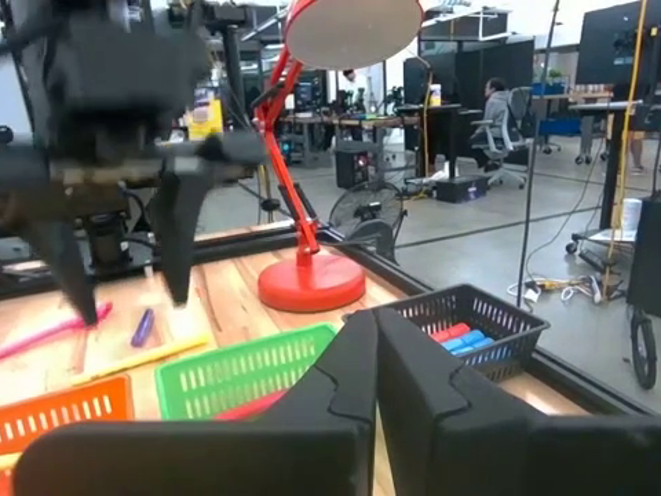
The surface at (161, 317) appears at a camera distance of 0.57 m.
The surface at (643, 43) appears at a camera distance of 2.09 m.
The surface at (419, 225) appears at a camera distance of 3.76 m.
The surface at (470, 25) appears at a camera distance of 4.35 m.
